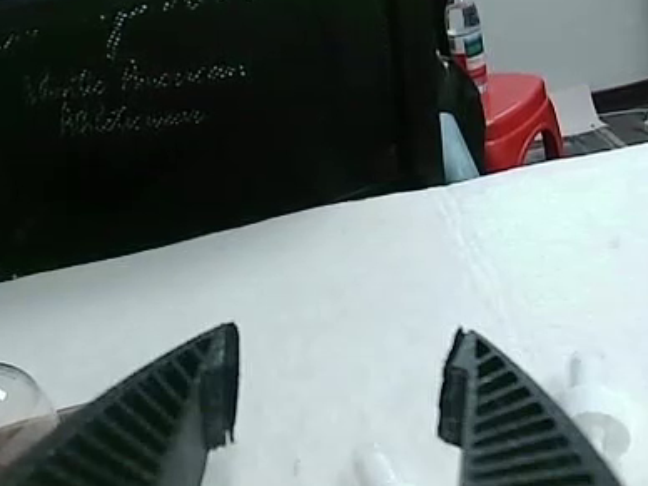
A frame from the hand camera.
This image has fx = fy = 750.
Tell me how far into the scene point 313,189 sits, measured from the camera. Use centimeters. 68.2 centimeters.
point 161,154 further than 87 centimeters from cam No.
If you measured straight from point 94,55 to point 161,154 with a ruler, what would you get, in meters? 0.108 meters.
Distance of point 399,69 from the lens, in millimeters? 604 millimeters.
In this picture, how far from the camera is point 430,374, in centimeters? 33.9 centimeters.
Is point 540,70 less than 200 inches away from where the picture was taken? Yes.
